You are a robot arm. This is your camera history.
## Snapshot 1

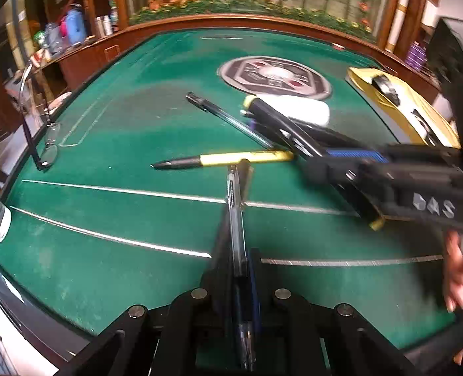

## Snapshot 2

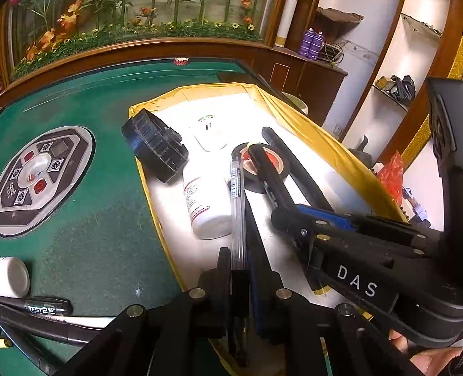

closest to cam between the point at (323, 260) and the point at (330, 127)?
the point at (323, 260)
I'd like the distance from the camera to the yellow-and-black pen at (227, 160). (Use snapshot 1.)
~0.179 m
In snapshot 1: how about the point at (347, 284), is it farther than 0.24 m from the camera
no
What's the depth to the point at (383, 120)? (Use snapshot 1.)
~0.254 m
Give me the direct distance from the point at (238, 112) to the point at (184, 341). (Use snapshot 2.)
~0.266 m
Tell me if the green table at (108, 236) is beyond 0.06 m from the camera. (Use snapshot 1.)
yes
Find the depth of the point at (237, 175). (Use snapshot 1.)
~0.165 m
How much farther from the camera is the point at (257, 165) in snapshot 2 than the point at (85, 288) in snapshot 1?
0.068 m
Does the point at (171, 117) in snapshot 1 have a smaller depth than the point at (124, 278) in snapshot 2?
no
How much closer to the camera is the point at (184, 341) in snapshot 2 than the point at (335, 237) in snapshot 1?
0.095 m
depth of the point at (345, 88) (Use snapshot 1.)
~0.307 m
